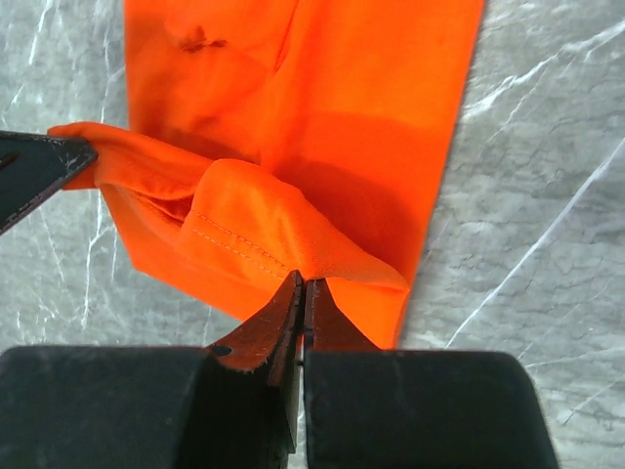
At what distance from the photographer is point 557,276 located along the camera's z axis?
194mm

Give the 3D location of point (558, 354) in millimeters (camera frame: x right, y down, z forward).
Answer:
(129, 66, 206)

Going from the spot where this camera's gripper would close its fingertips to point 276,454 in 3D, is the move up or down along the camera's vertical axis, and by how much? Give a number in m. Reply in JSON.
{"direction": "down", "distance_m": 0.026}

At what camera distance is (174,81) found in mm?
237

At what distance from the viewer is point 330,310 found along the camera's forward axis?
0.101 metres

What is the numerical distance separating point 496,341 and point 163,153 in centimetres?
21.4

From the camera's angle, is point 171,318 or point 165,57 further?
point 171,318

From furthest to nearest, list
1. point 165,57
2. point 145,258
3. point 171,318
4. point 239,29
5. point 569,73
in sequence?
point 171,318 → point 145,258 → point 165,57 → point 239,29 → point 569,73

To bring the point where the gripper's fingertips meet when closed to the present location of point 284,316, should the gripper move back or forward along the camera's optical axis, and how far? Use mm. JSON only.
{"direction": "back", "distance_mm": 53}

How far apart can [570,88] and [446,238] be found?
9.0cm

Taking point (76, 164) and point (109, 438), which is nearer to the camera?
point (109, 438)

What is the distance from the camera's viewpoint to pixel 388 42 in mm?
182

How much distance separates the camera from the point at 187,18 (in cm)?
20.5

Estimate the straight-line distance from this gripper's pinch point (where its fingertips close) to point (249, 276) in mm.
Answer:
43

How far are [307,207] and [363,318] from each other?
9.0 cm

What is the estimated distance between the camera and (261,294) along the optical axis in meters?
0.247

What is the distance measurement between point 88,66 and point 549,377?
36.1 cm

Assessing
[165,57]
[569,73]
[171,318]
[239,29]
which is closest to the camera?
[569,73]

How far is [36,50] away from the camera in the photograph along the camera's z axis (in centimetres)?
28.7

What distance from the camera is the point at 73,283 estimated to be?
0.368 meters

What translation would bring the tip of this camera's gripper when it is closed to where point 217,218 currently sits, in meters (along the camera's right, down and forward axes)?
(-0.042, -0.025, 0.028)

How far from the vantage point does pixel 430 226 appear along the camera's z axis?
0.212 metres

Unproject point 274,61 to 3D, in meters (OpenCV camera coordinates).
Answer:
(-0.023, -0.089, 0.198)

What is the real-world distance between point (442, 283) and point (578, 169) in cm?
8.8

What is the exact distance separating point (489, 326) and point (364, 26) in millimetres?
173

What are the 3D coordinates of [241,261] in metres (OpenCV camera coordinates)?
(-0.037, 0.013, 0.179)

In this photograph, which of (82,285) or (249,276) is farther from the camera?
(82,285)
